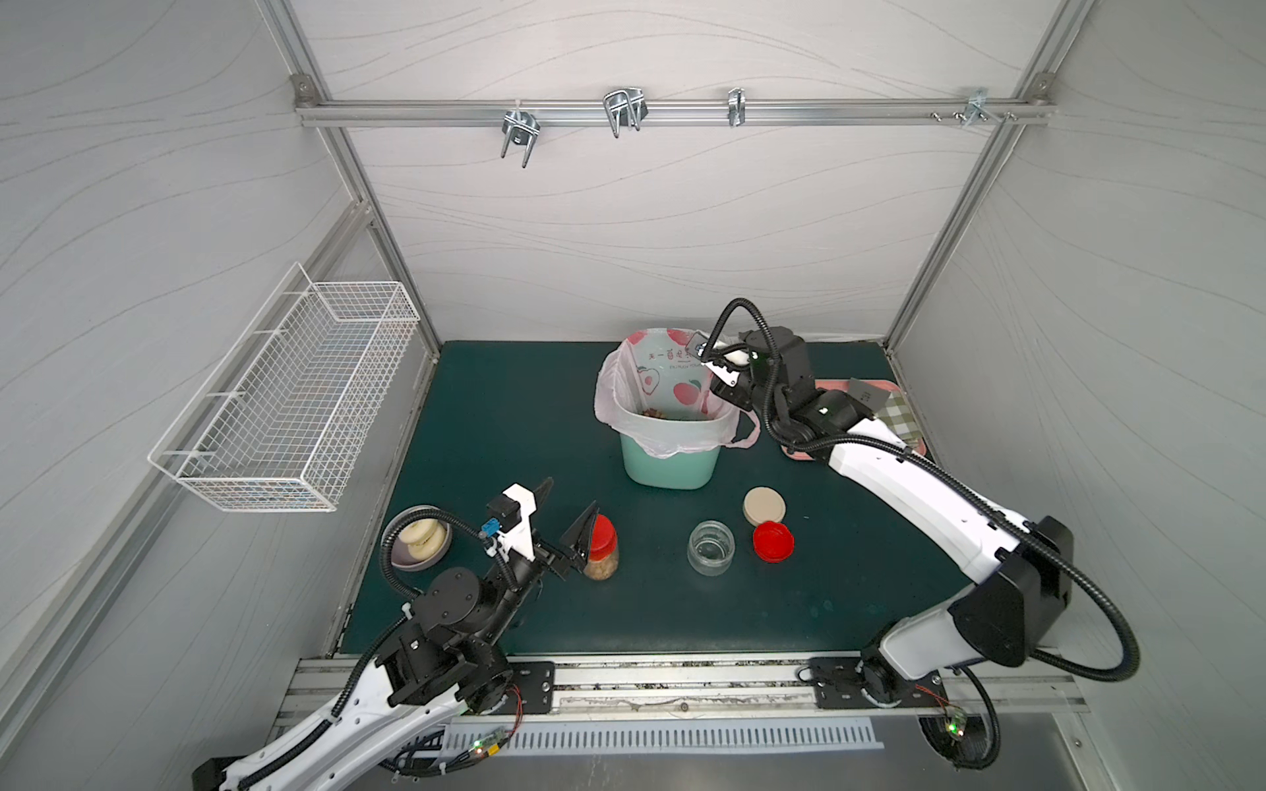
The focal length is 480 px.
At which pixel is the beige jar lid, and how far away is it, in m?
(763, 503), 0.942 m
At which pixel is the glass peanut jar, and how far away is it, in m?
(711, 544), 0.904 m
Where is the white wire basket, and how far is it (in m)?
(295, 412), 0.702 m
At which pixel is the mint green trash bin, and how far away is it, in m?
(695, 468), 0.933 m
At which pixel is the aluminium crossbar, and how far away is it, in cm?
(928, 112), 81.3 cm
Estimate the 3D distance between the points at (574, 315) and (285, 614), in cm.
80.2
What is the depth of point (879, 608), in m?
0.830
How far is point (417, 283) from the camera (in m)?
1.119
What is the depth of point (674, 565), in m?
0.872
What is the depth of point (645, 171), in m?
0.930
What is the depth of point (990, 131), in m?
0.887
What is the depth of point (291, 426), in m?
0.689
